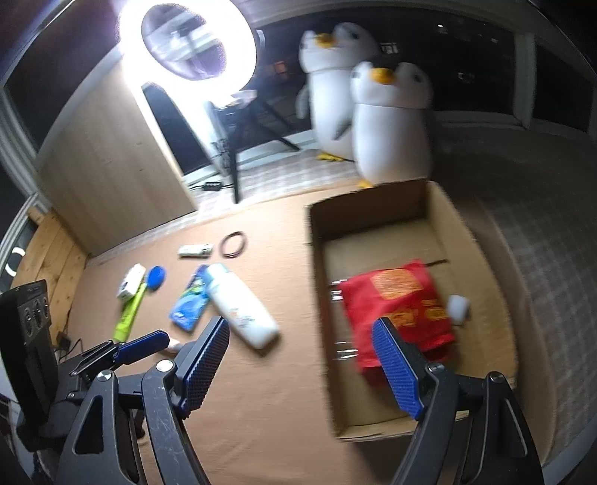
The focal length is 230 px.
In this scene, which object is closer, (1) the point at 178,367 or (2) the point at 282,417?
(1) the point at 178,367

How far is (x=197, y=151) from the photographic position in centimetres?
52.8

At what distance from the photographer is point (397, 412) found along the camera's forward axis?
178mm

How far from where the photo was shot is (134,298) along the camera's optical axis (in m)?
0.377

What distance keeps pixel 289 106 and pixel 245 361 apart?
0.527 meters

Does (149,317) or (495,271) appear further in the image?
(149,317)

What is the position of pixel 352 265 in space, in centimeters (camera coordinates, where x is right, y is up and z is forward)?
(6.7, -0.7, 28.8)

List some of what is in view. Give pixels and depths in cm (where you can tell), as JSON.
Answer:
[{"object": "blue packet", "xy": [190, 302], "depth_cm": 33.2}, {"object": "white bottle", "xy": [243, 306], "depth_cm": 27.8}, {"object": "red packet", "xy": [396, 310], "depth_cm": 19.2}, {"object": "open cardboard box", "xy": [322, 299]}, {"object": "ring light", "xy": [187, 37]}, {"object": "wooden panel", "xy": [112, 179], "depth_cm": 41.3}]

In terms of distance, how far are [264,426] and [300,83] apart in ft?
1.993

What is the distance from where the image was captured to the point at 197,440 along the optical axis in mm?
211

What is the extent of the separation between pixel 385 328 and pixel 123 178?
61.3cm

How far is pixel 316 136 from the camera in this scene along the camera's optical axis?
1.368ft

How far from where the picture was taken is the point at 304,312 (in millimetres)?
278

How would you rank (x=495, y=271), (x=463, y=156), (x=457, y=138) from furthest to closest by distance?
(x=457, y=138)
(x=463, y=156)
(x=495, y=271)

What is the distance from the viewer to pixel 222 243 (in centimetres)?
39.1

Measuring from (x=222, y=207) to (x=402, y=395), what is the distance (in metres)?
0.469

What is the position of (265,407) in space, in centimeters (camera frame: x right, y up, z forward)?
(-3.9, -16.9, 22.3)

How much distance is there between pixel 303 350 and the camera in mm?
251
